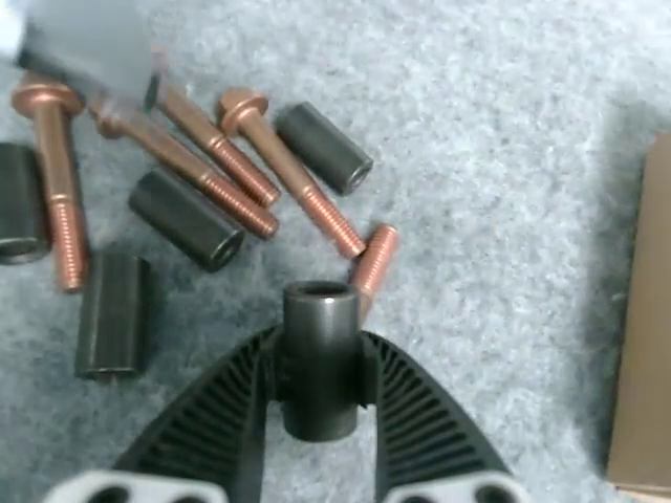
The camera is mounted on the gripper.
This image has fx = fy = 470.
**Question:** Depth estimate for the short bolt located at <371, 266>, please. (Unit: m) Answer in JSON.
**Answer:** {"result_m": 0.16}

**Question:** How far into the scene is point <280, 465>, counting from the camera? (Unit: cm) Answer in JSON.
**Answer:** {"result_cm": 14}

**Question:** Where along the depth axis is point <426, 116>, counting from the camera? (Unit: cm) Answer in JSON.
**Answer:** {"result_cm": 20}

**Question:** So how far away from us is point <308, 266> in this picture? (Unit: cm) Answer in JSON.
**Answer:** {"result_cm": 16}

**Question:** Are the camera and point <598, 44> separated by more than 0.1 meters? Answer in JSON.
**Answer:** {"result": true}

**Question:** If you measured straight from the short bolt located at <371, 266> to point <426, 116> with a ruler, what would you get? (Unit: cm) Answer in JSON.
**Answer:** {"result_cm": 8}

